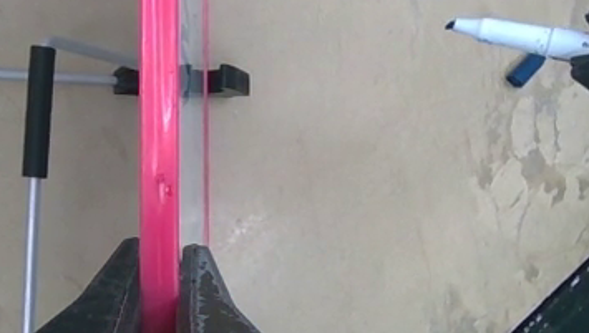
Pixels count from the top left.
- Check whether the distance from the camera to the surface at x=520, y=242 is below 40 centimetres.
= Nope.
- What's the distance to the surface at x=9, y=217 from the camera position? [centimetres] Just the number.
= 35.0
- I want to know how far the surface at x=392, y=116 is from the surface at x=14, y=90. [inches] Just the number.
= 9.3
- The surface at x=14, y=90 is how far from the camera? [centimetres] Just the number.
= 35.0
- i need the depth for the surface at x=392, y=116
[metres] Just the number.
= 0.469
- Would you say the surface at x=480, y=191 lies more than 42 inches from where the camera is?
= Nope.
